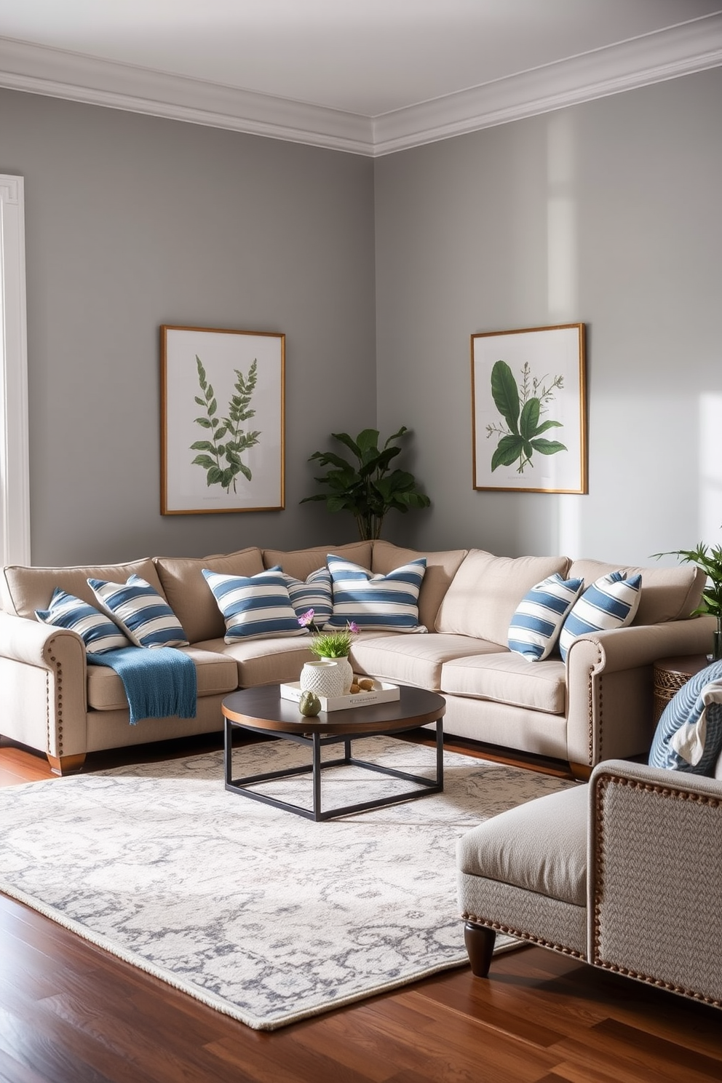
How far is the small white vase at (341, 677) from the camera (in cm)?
466.4
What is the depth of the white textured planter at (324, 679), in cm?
461.7
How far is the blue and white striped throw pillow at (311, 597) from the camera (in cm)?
629.3
